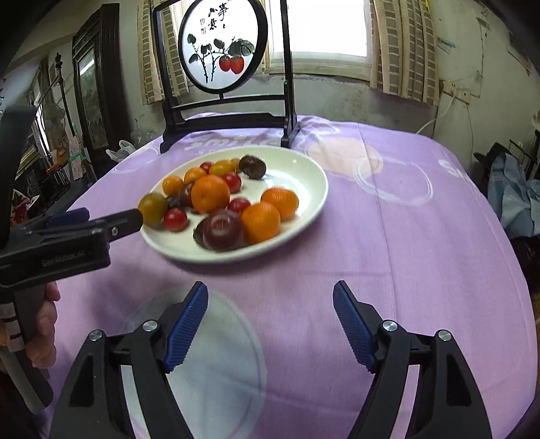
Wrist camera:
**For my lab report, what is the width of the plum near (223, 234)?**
3.6 cm

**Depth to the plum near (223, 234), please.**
16.7 cm

